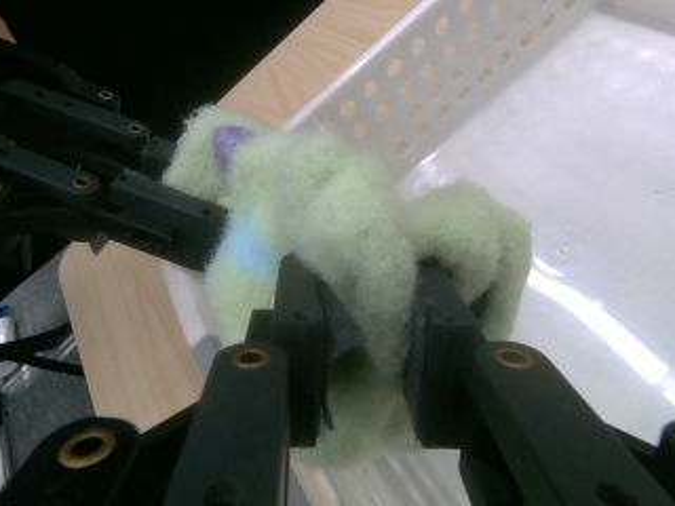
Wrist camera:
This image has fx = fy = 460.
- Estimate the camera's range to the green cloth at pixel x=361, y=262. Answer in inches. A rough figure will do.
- It's 3 in away.
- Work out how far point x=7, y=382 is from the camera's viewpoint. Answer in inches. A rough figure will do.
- Roughly 51 in.
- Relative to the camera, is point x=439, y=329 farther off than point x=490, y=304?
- No.
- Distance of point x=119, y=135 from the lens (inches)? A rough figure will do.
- It's roughly 6 in from the lens.
